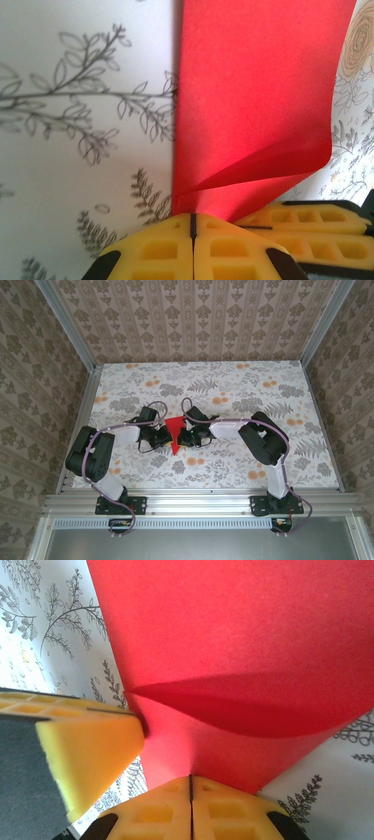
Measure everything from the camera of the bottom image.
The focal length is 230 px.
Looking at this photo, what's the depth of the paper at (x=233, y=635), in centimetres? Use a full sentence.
The paper at (x=233, y=635) appears at a camera distance of 6.1 centimetres.
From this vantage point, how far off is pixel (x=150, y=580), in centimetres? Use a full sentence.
Relative to the camera, pixel (x=150, y=580) sits at a depth of 7.3 centimetres.
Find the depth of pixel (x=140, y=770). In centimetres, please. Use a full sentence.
From where the picture was taken, pixel (x=140, y=770) is about 12.0 centimetres away.
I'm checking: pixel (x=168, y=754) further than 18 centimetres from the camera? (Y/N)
N
